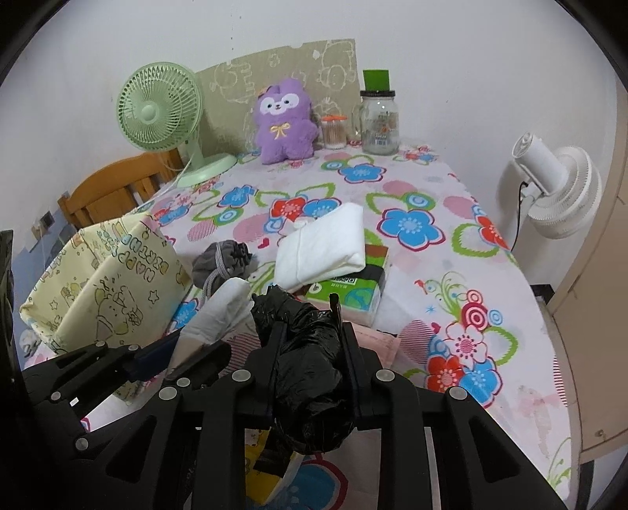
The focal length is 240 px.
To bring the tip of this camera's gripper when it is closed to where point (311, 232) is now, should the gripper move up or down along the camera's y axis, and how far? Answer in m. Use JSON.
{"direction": "up", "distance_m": 0.068}

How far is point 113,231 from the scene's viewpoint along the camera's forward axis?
8.25 inches

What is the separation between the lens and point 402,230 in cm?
26.7

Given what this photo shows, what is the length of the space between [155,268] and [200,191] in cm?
33.2

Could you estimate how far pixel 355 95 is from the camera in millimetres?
486

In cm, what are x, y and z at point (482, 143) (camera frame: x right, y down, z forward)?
(48.7, -35.8, 49.1)

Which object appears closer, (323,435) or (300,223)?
(323,435)

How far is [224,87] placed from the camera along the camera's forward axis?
1.598ft

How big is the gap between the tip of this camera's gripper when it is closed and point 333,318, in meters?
0.023

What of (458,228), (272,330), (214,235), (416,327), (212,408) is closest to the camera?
(212,408)

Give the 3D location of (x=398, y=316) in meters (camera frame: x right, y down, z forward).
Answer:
(0.071, 0.039, 0.188)

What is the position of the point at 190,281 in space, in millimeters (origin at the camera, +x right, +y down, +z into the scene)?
(-137, 15, 248)

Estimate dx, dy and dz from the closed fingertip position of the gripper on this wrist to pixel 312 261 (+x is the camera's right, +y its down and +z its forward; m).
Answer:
(-0.001, -0.042, 0.062)

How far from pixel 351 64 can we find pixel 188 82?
1.239 feet

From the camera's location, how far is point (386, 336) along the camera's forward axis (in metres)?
0.170

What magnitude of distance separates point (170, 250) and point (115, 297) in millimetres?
80

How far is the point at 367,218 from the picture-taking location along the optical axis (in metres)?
0.292

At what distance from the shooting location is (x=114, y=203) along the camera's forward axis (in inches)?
29.04

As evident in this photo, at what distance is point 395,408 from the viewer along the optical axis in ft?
0.193

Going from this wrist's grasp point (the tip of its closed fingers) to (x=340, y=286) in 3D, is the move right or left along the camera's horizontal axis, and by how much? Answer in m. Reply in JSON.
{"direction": "right", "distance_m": 0.021}

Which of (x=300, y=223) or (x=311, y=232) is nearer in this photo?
(x=311, y=232)

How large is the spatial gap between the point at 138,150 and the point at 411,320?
0.925 meters

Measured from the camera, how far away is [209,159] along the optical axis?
1.885ft

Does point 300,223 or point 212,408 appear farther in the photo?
point 300,223

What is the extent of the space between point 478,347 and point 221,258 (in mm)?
242

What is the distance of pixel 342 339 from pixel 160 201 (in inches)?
22.50

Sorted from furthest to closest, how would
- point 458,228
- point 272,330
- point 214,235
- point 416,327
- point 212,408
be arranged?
1. point 214,235
2. point 458,228
3. point 416,327
4. point 272,330
5. point 212,408
